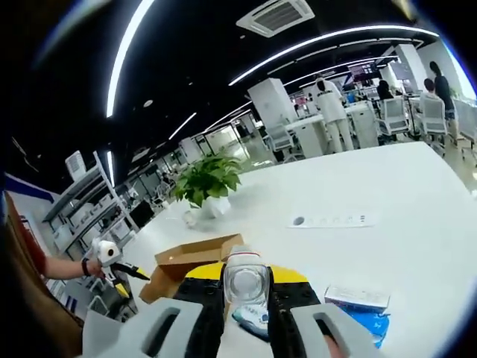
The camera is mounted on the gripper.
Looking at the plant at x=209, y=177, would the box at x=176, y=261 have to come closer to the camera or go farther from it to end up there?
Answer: Farther.
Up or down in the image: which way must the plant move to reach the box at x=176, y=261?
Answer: Down.
